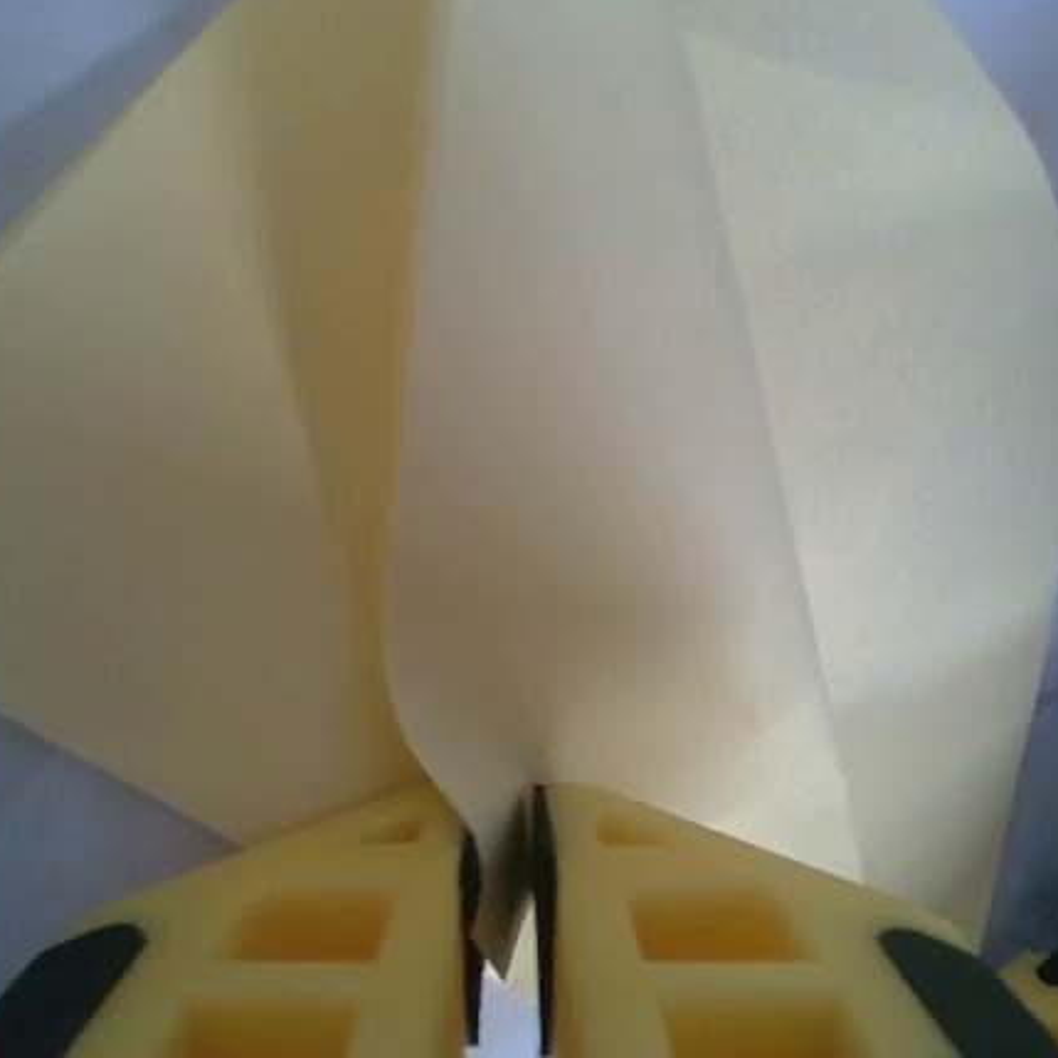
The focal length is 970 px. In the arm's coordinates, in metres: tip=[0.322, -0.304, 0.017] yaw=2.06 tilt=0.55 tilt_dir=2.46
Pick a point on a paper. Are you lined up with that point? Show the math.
Paper: pixel (718, 213)
Going straight down, the gripper lands at: (509, 828)
Offset right in the image ≈ 0.021 m
Offset up in the image ≈ 0.058 m
Image right, in the arm's axes = (cos(yaw), sin(yaw)) = (cos(2.06), sin(2.06)) = (-0.470, 0.883)
Image up, in the arm's axes = (-sin(yaw), cos(yaw)) = (-0.883, -0.470)
Move = offset right · image right + offset up · image up = 0.021 · (-0.470, 0.883) + 0.058 · (-0.883, -0.470) = (-0.061, -0.009) m
New position = tip + move = (0.322, -0.304) + (-0.061, -0.009) = (0.261, -0.313) m
Length of the move = √((-0.061)² + (-0.009)²) = 0.062 m
Lined up (within 0.02 m)? 0.062 ≥ 0.02, so no
